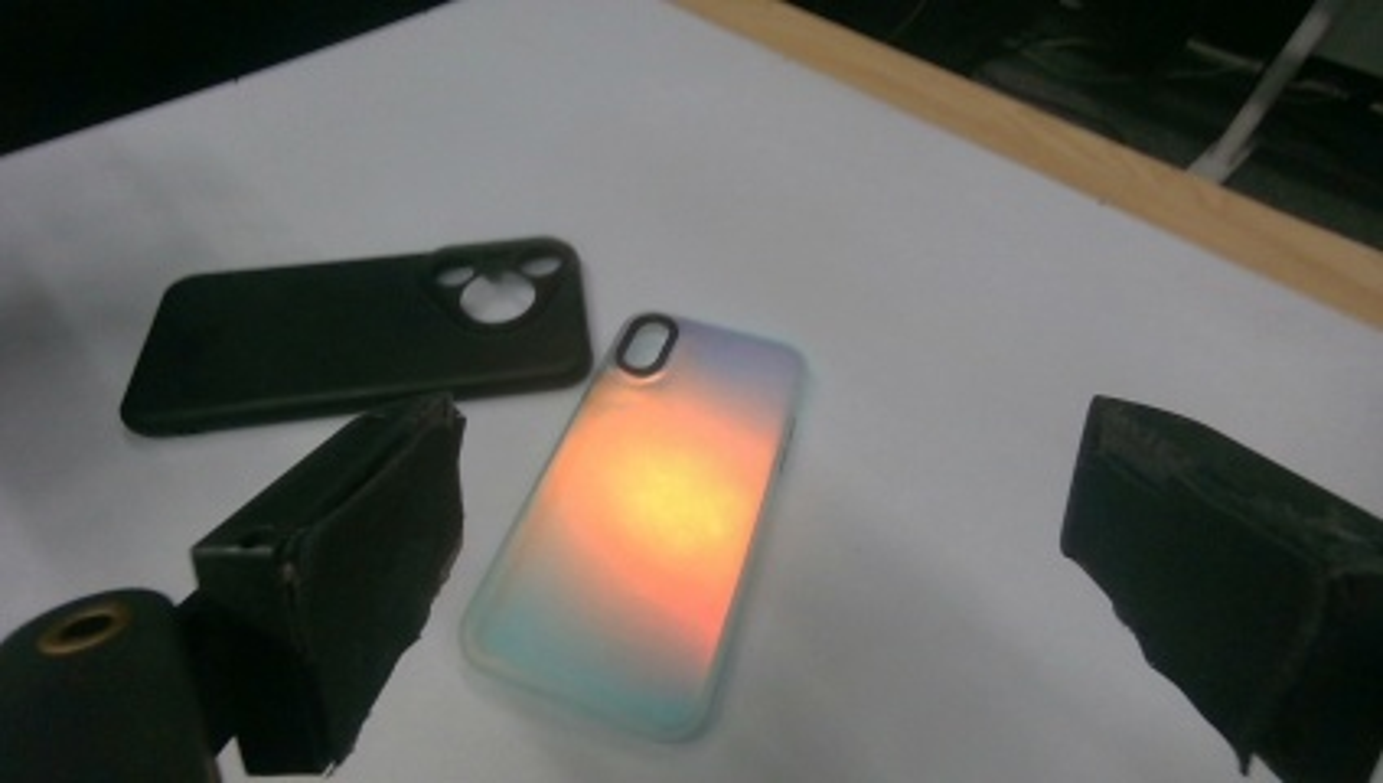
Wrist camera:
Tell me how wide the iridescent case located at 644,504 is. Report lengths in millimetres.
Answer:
74 mm
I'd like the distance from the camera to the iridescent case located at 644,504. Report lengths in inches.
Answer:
9.2 in
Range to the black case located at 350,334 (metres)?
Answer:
0.266 m
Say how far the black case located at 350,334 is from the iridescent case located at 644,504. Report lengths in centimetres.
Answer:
13.1 cm
